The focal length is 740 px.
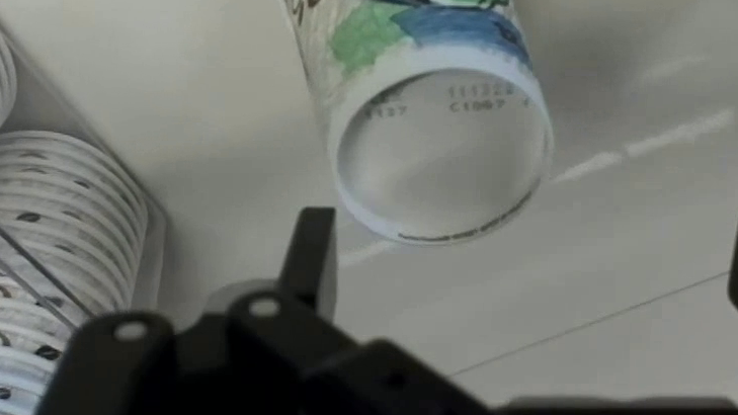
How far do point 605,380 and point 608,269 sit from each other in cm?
10.6

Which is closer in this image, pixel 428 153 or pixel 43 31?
pixel 428 153

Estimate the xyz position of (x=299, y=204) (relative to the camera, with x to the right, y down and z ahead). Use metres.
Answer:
(-0.035, -0.002, 0.380)

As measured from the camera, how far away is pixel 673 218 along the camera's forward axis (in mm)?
413

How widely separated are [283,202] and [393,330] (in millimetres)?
119

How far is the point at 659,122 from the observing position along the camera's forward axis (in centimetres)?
36.9

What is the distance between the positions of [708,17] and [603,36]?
4.9 cm

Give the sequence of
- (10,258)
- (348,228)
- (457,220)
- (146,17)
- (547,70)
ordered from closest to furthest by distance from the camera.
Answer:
(457,220) < (10,258) < (146,17) < (547,70) < (348,228)

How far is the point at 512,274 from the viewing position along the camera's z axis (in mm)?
429

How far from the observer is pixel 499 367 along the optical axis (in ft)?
1.582

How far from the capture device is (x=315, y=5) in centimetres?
22.7

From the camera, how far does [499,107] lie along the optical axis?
7.49 inches

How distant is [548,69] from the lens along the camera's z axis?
1.122ft

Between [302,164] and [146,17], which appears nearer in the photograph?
[146,17]

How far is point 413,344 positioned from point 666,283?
0.515ft

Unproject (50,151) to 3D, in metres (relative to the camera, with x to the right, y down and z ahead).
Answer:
(-0.138, -0.025, 0.324)

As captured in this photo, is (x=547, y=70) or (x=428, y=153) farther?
(x=547, y=70)

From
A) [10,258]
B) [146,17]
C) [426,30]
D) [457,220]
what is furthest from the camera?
[146,17]

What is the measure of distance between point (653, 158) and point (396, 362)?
0.325 metres

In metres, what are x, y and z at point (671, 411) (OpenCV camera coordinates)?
(0.039, 0.026, 0.096)

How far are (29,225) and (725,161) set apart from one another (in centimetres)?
33.5

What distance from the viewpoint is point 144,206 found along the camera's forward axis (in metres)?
0.361

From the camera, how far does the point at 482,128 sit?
0.640ft
